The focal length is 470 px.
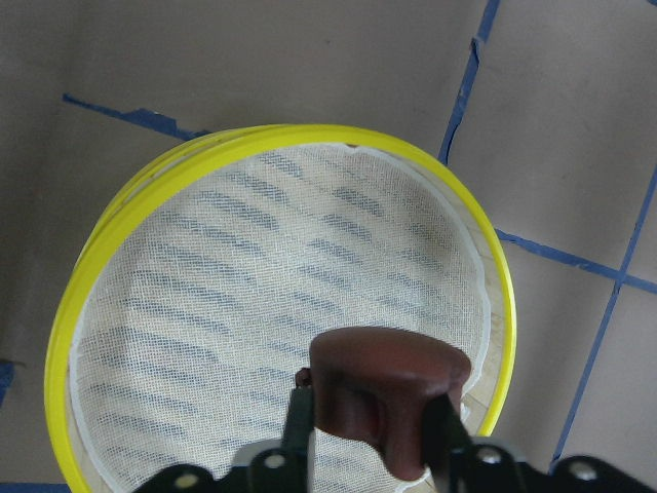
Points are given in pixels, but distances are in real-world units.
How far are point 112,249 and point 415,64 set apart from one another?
0.25m

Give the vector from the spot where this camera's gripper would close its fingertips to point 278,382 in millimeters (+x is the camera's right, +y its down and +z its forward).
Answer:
(-42, 17, 100)

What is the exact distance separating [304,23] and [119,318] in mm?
211

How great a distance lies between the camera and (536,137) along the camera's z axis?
15.36 inches

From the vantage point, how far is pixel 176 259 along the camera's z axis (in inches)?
8.95

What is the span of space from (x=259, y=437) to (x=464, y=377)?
0.483ft

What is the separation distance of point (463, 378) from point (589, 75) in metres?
0.35

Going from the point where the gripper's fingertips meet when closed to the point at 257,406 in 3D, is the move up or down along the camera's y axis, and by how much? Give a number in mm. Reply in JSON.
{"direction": "down", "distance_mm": 29}

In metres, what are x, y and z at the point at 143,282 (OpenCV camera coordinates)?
(-0.089, 0.017, 0.222)

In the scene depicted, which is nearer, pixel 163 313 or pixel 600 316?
pixel 163 313

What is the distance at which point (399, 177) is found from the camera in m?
0.24

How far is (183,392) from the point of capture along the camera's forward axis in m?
0.24

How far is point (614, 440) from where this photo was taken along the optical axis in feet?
1.67

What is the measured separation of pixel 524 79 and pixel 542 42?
0.03m

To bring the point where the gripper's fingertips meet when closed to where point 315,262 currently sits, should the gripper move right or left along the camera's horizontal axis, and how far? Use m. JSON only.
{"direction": "left", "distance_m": 0.021}

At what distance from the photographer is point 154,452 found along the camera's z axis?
236mm

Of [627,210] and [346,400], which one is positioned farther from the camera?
[627,210]

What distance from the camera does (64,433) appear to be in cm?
18.1

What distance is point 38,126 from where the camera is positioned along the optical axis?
260 millimetres

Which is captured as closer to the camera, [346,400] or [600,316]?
[346,400]

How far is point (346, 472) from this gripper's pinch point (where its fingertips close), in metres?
0.13

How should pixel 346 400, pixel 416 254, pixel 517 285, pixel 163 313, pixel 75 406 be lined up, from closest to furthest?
pixel 346 400
pixel 75 406
pixel 163 313
pixel 416 254
pixel 517 285

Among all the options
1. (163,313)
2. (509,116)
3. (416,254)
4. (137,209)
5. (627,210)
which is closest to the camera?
(137,209)

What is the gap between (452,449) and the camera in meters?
0.12

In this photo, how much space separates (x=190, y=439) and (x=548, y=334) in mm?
336

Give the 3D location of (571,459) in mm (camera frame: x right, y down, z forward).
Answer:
(56, 50, 110)

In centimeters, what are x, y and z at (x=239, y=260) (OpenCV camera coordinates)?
(-4.7, 0.7, 24.0)
